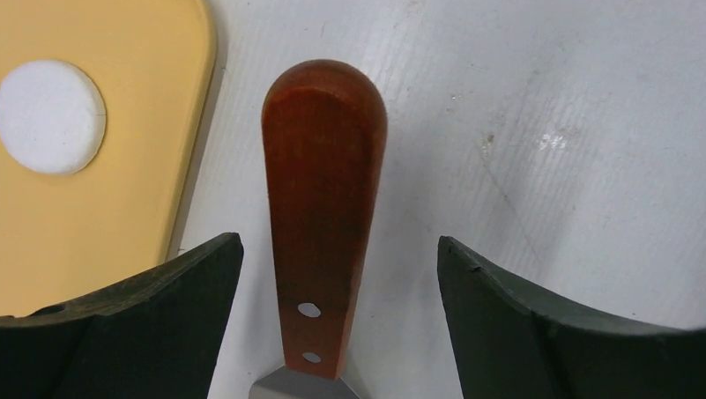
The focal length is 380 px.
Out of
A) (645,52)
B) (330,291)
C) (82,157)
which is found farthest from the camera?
(82,157)

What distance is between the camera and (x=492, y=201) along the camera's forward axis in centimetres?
17.0

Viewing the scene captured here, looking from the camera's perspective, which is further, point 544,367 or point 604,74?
point 604,74

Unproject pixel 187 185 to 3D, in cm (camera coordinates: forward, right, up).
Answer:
(18.8, -8.2, 0.7)

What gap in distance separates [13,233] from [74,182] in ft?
0.164

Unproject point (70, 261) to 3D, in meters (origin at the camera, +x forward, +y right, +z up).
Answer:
(0.202, -0.151, -0.033)

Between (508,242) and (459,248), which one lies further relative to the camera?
(508,242)

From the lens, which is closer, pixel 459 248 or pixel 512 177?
pixel 459 248

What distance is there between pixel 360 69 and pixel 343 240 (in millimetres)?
101

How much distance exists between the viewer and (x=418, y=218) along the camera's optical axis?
176mm

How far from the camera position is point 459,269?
0.383 ft

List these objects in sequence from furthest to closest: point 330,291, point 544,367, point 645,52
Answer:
point 645,52, point 330,291, point 544,367

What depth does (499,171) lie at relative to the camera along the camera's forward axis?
167 millimetres

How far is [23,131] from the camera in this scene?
0.605 ft

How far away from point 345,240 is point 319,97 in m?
0.038

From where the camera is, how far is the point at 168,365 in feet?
0.301

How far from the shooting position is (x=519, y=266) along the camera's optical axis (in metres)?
0.173

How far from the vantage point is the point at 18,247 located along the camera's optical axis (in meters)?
0.204

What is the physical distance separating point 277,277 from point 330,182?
41mm

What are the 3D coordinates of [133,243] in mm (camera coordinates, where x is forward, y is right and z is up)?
(195, -113, -23)

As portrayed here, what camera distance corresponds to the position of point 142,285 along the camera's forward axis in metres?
0.091

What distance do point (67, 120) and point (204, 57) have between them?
0.078 metres

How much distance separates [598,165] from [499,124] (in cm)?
4.5
